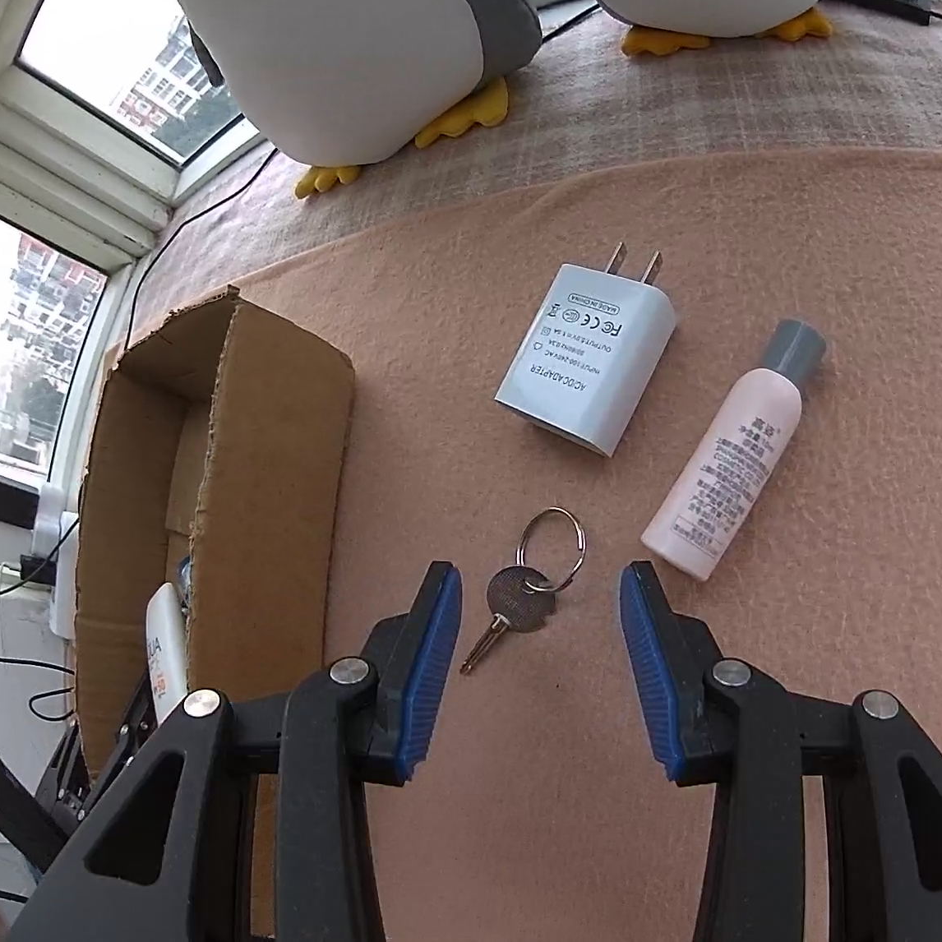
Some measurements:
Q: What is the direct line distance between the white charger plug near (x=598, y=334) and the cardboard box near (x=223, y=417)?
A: around 11.4 cm
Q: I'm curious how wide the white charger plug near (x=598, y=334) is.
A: around 3.6 cm
